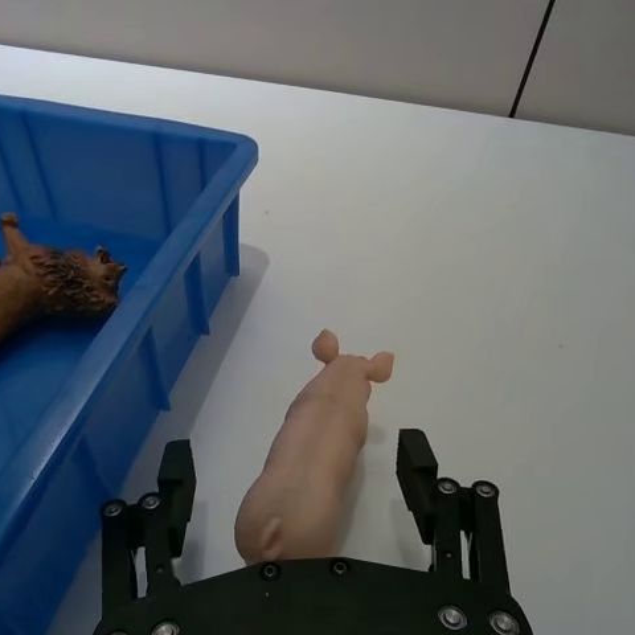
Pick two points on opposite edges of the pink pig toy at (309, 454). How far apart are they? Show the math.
True size ≈ 3.0 cm
Opposite edges: (272, 442), (356, 470)
Size in the image = √((356 - 272)² + (470 - 442)²) = 89 px
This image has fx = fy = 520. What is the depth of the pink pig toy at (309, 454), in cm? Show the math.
Distance from the camera = focal length · true size / size in the image = 520 · 3.0 / 89 = 17.5 cm
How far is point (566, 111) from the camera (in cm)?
45.4
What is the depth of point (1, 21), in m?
0.51
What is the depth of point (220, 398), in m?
0.24
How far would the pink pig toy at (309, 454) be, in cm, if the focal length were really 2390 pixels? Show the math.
Distance from the camera = focal length · true size / size in the image = 2390 · 3.0 / 89 = 80.6 cm
